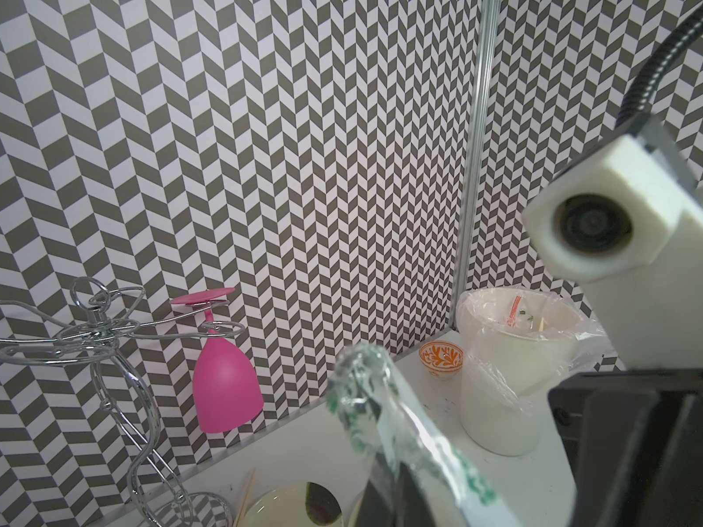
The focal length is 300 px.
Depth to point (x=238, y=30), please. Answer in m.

approximately 0.428 meters

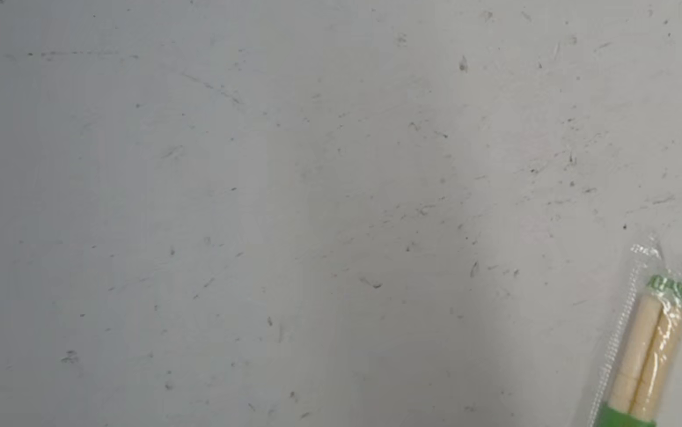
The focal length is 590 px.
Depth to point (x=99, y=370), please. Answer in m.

approximately 0.226 meters

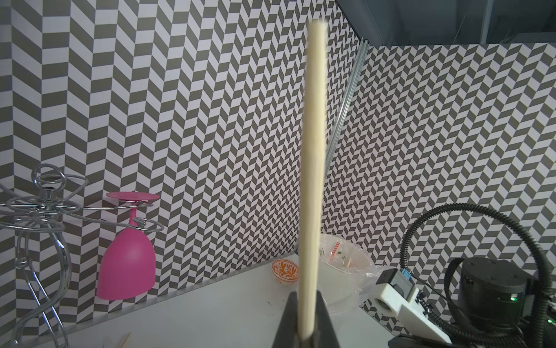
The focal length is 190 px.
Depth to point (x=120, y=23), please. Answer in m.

approximately 0.325 meters

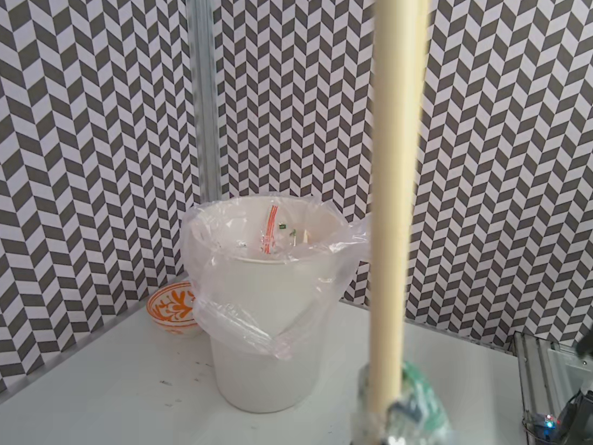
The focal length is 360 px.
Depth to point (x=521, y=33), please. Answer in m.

approximately 0.507 meters

